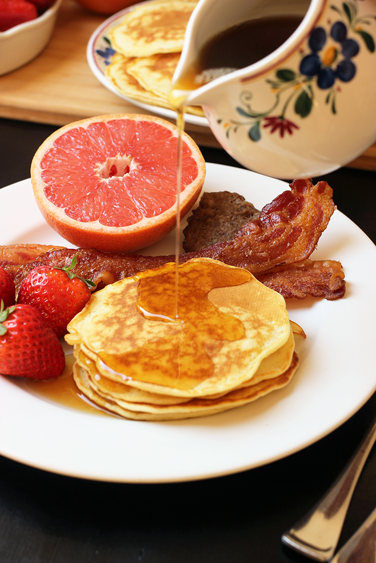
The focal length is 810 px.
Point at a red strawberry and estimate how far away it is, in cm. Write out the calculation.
Pixel: (56, 294)
Endpoints: (23, 280), (83, 306)
Size in pixels = √((83 − 23)² + (306 − 280)²) = 65 px
Physical size ≈ 3.7 cm
Distance = focal length × physical size ÷ size in pixels = 810 × 3.7 ÷ 65 = 46.1 cm
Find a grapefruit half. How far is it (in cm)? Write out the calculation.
Pixel: (115, 180)
Endpoints: (34, 190), (203, 170)
Size in pixels = √((203 − 34)² + (190 − 170)²) = 170 px
Physical size ≈ 11.0 cm
Distance = focal length × physical size ÷ size in pixels = 810 × 11.0 ÷ 170 = 52.4 cm
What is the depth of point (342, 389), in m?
0.410
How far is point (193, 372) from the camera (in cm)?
40.5
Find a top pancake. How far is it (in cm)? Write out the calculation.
Pixel: (157, 336)
Endpoints: (67, 341), (289, 329)
Size in pixels = √((289 − 67)² + (341 − 329)²) = 222 px
Physical size ≈ 11.7 cm
Distance = focal length × physical size ÷ size in pixels = 810 × 11.7 ÷ 222 = 42.7 cm
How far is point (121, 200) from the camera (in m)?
0.514
